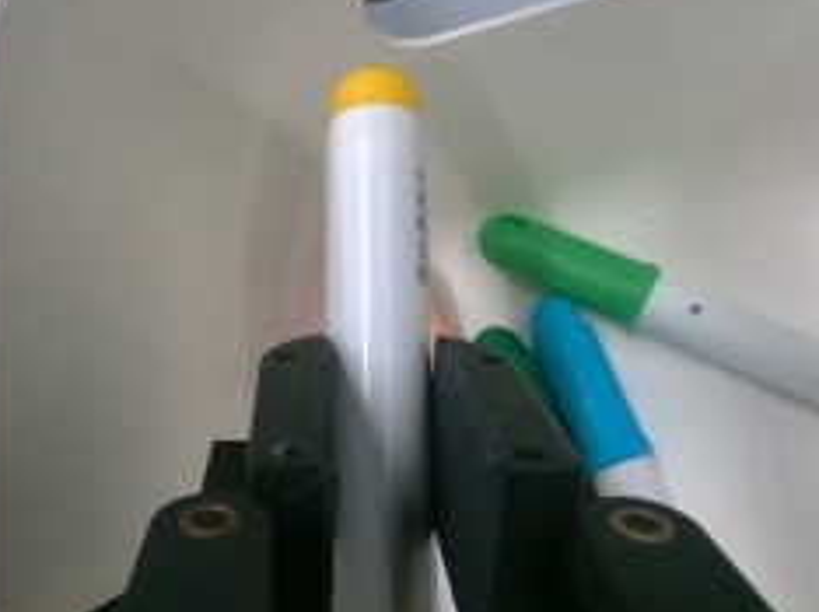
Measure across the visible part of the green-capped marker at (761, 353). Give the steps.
Real size ≈ 1.4 cm
Edge pixels: (751, 379), (774, 324)
Size in pixels = √((774 - 751)² + (379 - 324)²) = 60 px
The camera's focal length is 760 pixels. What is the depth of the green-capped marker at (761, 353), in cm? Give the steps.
Distance = focal length · real size / size in pixels = 760 · 1.4 / 60 = 17.7 cm
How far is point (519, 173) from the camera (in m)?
0.196
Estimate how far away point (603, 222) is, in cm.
20.7
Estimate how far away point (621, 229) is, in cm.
20.6
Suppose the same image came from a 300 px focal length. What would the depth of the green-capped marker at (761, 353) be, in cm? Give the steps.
Distance = focal length · real size / size in pixels = 300 · 1.4 / 60 = 7.0 cm
